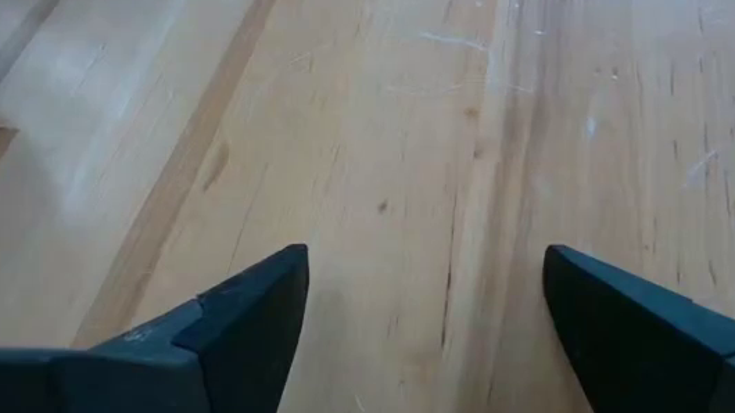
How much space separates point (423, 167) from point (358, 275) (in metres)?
0.036

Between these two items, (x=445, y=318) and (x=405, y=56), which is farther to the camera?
(x=405, y=56)

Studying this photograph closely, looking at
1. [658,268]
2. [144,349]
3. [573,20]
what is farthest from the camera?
[573,20]

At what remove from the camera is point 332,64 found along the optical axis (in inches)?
6.11

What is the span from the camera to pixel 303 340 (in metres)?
0.114

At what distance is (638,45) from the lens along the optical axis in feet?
0.437

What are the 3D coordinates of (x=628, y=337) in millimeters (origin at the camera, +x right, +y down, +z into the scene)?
(44, 22, 74)

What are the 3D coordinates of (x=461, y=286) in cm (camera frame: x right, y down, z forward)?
(2.3, 2.0, 11.1)

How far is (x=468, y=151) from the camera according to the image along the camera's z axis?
5.00 inches

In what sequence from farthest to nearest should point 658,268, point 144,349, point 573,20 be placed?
point 573,20 → point 658,268 → point 144,349

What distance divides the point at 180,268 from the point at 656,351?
118 mm

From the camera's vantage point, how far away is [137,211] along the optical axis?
0.474 feet

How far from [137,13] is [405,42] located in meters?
0.122

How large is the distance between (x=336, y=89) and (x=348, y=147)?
24mm

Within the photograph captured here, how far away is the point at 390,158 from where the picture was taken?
0.431 feet

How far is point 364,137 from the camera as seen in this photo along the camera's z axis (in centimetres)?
13.9

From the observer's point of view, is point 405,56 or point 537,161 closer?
point 537,161

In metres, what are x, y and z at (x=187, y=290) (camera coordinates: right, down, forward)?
(-0.050, 0.024, 0.128)

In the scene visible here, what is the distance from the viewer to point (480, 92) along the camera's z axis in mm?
135

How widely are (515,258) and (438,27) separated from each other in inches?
3.35

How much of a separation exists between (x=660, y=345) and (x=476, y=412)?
0.151ft

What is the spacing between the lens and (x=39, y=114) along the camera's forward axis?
17.5 cm

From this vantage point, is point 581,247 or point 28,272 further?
point 28,272
